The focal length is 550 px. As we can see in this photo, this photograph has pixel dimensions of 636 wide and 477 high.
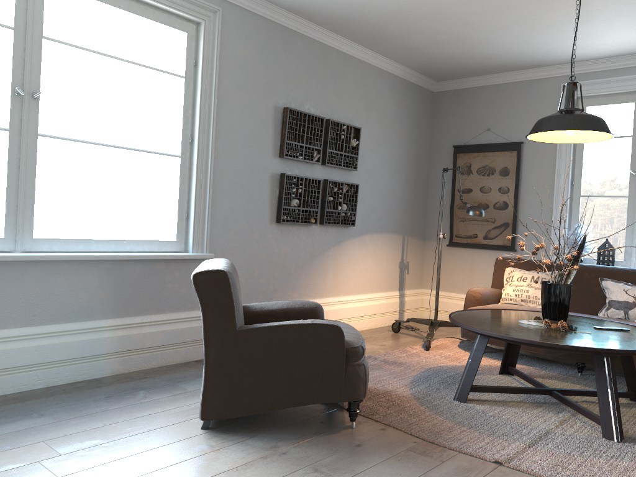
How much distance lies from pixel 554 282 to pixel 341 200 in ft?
7.20

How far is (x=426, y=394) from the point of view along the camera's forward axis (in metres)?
3.44

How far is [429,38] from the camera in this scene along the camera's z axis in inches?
193

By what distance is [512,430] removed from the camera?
114 inches

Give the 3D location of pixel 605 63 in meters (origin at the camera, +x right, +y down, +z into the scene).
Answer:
(2.70, -1.61, 5.17)

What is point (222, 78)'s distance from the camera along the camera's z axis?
4.08 metres

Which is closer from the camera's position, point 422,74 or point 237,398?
point 237,398

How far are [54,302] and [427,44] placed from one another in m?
3.78

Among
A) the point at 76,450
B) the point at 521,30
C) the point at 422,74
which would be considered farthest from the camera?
the point at 422,74

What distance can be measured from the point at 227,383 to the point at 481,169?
4.21 meters

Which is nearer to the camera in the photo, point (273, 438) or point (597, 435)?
point (273, 438)

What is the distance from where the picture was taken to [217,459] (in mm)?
2372

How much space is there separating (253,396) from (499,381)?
1.95 metres

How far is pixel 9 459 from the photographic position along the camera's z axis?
2252mm

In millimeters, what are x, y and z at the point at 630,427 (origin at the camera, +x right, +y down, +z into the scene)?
(1723, 1064, 3041)

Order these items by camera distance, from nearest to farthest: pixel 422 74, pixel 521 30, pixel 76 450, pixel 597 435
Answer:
pixel 76 450 → pixel 597 435 → pixel 521 30 → pixel 422 74

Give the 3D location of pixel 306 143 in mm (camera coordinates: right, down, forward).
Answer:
(-99, -791, 4750)

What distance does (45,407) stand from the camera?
287cm

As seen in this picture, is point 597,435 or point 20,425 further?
point 597,435

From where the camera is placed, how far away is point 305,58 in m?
4.75

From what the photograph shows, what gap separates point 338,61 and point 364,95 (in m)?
0.49

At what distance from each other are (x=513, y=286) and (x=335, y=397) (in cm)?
272

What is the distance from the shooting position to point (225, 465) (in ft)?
7.60
